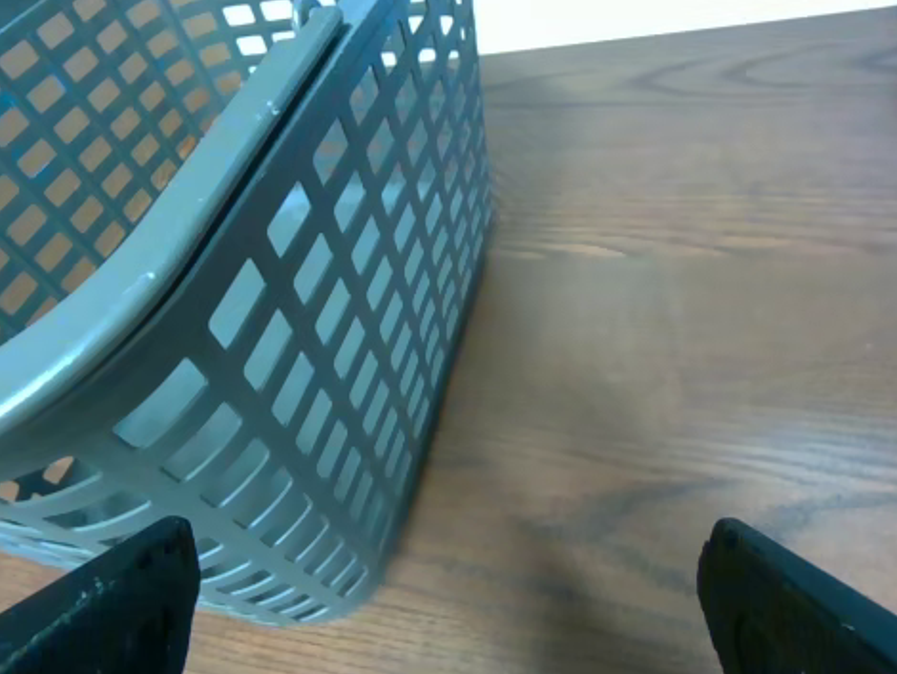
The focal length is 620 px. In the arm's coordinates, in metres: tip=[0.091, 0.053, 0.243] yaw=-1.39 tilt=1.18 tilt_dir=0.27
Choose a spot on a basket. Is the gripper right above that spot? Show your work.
Basket: pixel (157, 237)
Where the gripper would land: below the picture
Gap right in the picture ~ -0.057 m
Gap up in the picture ~ 0.065 m
Picture right, in the arm's axes = (cos(yaw), sin(yaw)) = (cos(-1.39), sin(-1.39)) = (0.180, -0.984)
Picture up, in the arm's axes = (-sin(yaw), cos(yaw)) = (0.984, 0.180)
Move = gap right * picture right + gap up * picture up = -0.057 * (0.180, -0.984) + 0.065 * (0.984, 0.180) = (0.054, 0.068) m
Target = tip + move = (0.091, 0.053) + (0.054, 0.068) = (0.145, 0.121) m
Length of the move = sqrt(0.054**2 + 0.068**2) = 0.087 m
Lined up (within 0.02 m)? 0.087 >= 0.02, so no
